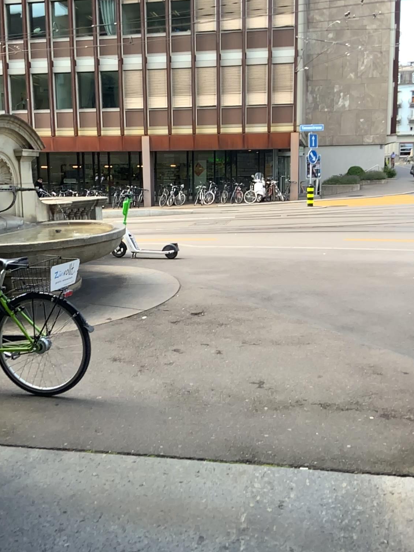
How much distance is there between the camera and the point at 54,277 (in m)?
3.73

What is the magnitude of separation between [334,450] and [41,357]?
8.15 ft

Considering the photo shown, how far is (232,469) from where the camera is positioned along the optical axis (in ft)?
9.59

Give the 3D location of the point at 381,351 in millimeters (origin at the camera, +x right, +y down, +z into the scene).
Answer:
(1393, 604, 4669)

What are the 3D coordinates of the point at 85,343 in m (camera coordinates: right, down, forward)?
(-0.82, 0.45, 3.97)

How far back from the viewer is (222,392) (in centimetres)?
390

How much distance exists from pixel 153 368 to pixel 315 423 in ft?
4.70

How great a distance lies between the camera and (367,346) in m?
4.83

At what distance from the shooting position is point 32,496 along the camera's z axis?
106 inches

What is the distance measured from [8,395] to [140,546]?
1864 millimetres

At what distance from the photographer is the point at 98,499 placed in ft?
8.74

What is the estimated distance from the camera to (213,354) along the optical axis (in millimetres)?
4691

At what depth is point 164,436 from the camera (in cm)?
329

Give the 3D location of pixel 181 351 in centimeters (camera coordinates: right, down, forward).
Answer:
(-21, 61, 478)

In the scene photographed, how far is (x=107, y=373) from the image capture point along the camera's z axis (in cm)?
430
